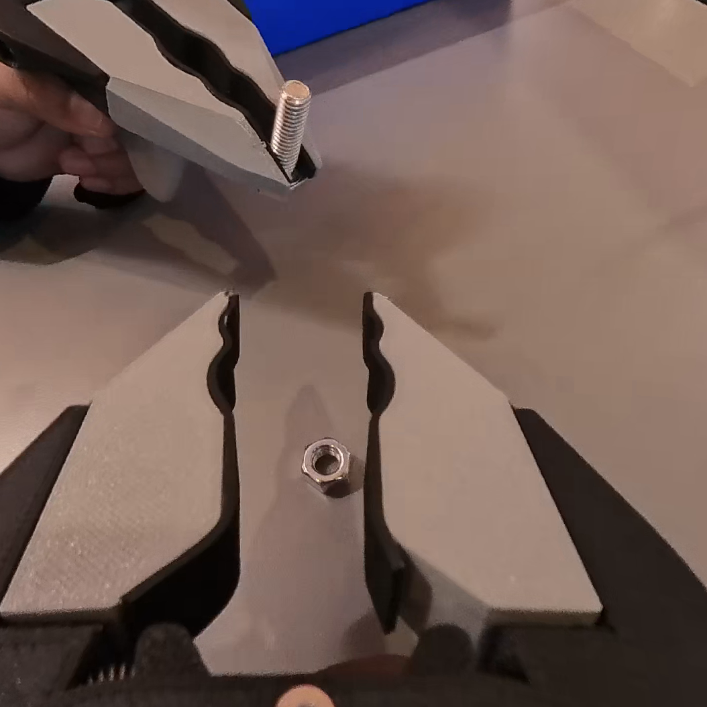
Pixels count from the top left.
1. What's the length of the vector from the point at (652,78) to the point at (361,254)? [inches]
7.8 in
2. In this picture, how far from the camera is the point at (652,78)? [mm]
310 mm
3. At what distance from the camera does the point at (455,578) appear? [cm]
6.8 cm
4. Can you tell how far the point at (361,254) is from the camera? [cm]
25.1 cm
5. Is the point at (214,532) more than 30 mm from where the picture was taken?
yes
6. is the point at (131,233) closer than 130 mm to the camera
no
